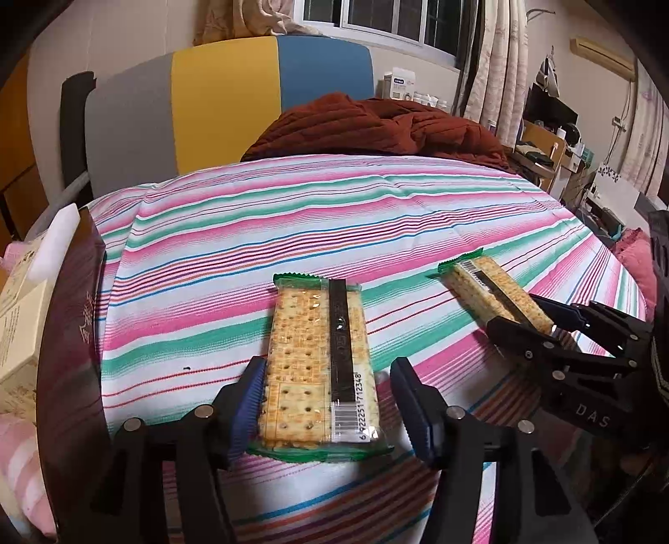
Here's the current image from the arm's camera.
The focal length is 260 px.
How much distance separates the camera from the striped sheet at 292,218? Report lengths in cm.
Approximately 23.6 cm.

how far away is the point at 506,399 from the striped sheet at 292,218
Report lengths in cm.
It comes to 22.7 cm.

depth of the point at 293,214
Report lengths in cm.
Roughly 24.2 cm.

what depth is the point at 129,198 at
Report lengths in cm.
Roughly 25.9 cm.

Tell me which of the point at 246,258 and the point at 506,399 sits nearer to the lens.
The closer one is the point at 506,399.

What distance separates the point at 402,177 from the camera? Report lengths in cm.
34.3 cm from the camera.

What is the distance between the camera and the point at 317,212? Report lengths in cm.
24.6 cm.

